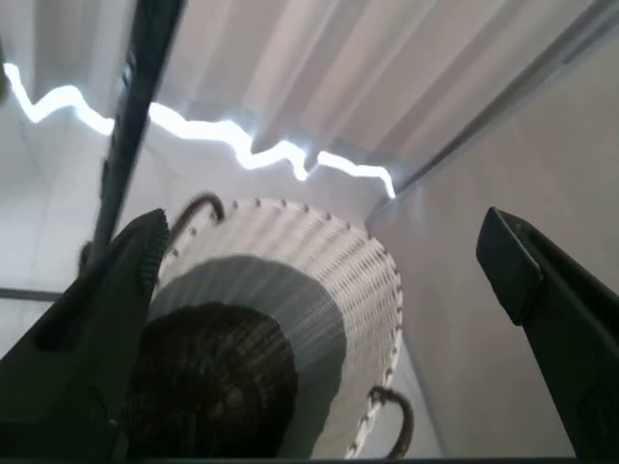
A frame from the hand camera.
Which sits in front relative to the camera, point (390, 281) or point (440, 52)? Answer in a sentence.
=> Point (390, 281) is in front.
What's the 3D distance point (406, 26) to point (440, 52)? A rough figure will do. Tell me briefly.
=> Close to 0.13 m.
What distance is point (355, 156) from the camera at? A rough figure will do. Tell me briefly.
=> Estimated at 1.41 m.
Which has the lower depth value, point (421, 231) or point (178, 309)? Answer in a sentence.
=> Point (178, 309) is closest.
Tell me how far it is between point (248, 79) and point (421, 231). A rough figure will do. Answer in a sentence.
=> The distance is about 0.65 m.
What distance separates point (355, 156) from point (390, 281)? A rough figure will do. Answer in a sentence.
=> It's about 0.83 m.
